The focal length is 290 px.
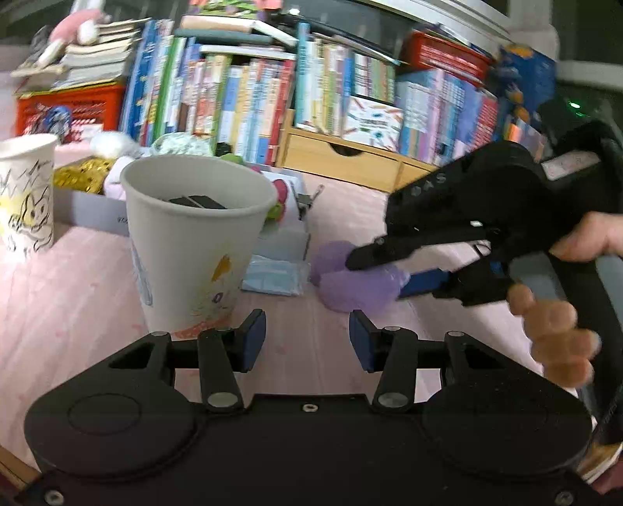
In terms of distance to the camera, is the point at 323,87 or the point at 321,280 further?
the point at 323,87

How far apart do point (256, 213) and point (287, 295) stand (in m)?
0.11

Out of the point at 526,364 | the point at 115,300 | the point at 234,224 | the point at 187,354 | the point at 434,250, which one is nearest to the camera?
the point at 187,354

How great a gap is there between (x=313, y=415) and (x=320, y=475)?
17mm

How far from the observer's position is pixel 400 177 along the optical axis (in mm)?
601

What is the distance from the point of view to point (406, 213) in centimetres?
14.7

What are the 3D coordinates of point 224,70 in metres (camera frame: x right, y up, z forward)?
(-0.180, 0.371, 0.520)

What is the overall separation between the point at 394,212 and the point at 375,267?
58 mm

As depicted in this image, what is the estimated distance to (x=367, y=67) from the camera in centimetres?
56.4

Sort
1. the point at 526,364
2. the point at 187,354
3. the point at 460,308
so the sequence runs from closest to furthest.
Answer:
1. the point at 187,354
2. the point at 526,364
3. the point at 460,308

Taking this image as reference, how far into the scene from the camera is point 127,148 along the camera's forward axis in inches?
11.57

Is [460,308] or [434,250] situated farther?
[434,250]

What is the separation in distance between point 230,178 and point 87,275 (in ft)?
0.43

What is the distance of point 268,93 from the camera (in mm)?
552

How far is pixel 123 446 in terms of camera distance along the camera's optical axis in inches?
1.47

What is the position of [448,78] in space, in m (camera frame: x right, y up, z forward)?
(0.325, 0.389, 0.543)

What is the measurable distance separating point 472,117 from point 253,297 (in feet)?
2.24

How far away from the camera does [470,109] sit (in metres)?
0.58

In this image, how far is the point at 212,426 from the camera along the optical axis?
0.05 m

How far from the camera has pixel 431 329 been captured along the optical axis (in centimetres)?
21.0

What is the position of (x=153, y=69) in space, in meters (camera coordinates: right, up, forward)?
(-0.330, 0.372, 0.467)

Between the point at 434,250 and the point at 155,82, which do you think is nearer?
the point at 434,250

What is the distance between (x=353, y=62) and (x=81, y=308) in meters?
0.66
